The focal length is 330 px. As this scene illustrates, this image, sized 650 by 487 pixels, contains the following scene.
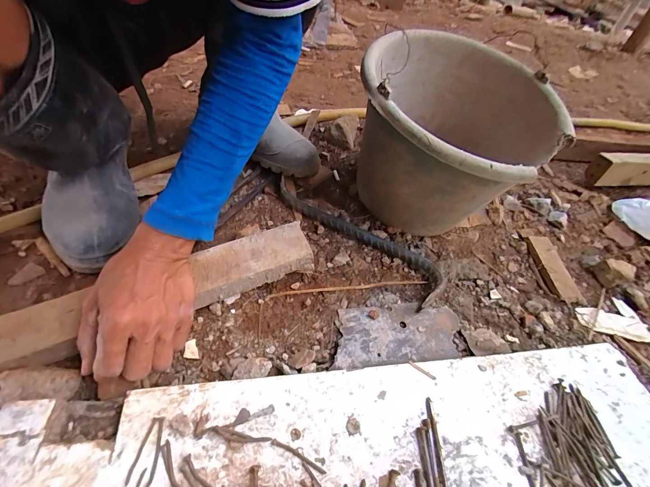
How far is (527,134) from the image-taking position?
1.426 ft

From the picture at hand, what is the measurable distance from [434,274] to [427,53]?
329 millimetres

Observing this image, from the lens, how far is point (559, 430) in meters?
0.30

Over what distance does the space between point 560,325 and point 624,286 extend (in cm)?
16.0

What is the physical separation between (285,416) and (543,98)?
0.48 metres

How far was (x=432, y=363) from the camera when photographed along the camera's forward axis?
1.107ft

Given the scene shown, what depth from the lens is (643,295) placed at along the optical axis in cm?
51.1

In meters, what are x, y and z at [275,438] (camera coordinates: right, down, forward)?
(-0.043, 0.168, 0.280)

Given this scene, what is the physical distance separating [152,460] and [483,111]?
0.59 meters

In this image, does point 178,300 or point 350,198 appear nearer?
point 178,300

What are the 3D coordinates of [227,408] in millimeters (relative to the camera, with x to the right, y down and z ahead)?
(-87, 148, 292)

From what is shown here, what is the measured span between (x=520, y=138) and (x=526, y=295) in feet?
0.73

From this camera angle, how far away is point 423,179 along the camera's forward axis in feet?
1.30

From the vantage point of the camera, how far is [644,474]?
283 millimetres

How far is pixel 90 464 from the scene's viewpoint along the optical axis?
0.26 m

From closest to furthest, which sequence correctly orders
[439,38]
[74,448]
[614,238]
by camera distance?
1. [74,448]
2. [439,38]
3. [614,238]

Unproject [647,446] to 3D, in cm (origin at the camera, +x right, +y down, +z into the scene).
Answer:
(29.4, 18.5, 29.7)

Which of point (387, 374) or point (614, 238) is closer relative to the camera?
point (387, 374)

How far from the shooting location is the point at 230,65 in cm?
30.8

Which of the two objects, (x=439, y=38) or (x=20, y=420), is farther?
(x=439, y=38)

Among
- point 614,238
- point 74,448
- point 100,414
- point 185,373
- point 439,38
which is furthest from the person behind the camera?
point 614,238

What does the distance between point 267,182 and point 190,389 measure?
0.34m

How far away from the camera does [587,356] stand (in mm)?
350
